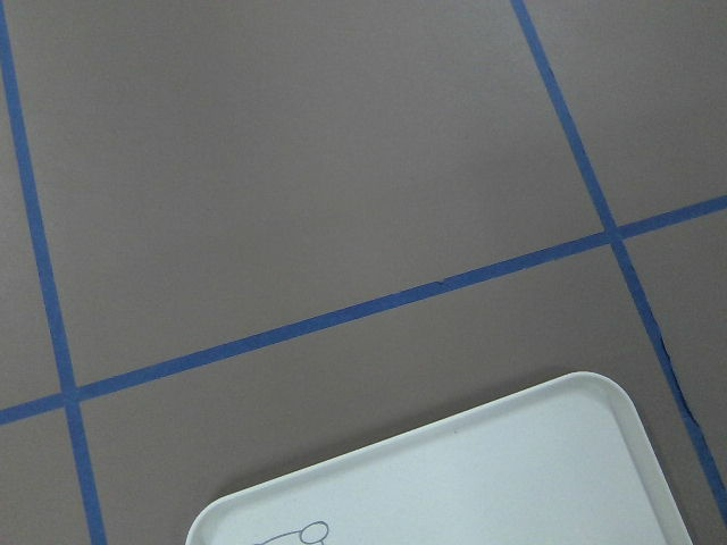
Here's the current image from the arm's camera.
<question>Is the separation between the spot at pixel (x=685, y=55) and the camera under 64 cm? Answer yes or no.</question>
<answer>Yes</answer>
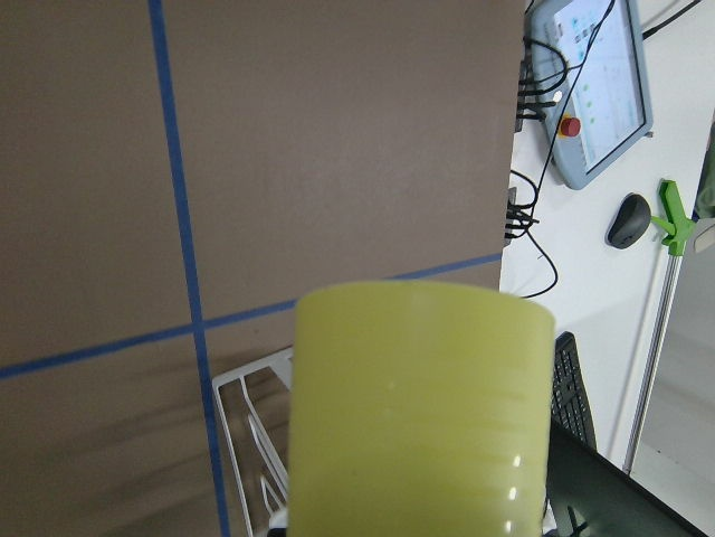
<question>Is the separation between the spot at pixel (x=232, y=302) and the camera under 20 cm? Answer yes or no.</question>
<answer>No</answer>
